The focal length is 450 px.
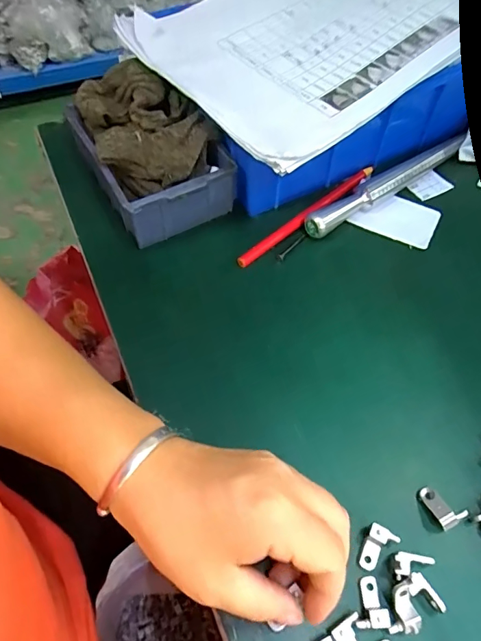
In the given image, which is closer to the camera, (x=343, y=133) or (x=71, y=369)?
(x=71, y=369)

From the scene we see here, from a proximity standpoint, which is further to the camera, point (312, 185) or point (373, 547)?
point (312, 185)

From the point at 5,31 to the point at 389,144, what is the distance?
6.992ft

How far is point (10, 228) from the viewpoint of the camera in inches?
58.96

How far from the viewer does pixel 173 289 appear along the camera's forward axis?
358mm

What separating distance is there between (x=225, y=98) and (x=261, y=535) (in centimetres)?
29.7

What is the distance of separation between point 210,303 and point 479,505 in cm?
22.8

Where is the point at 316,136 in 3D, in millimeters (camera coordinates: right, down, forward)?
(52, -126, 305)

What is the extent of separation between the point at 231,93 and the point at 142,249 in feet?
0.461

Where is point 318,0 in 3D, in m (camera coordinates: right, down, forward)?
(0.069, -0.283, 0.394)

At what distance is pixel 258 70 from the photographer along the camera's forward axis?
355mm

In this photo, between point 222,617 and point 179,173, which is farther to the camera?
point 179,173

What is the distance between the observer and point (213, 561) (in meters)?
0.200

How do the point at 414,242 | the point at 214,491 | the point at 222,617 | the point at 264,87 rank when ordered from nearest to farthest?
1. the point at 214,491
2. the point at 222,617
3. the point at 264,87
4. the point at 414,242

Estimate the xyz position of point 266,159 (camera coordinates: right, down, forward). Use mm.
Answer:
(17, -106, 294)

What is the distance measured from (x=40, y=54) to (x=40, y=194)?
705mm

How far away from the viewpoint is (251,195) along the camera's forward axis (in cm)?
38.5

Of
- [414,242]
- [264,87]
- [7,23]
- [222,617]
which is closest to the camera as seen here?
[222,617]

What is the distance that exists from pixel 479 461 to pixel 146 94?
368 mm

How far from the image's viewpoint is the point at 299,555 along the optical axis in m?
0.199

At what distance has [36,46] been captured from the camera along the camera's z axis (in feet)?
5.875

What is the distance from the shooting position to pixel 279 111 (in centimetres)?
32.2

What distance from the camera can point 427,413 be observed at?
1.021 feet
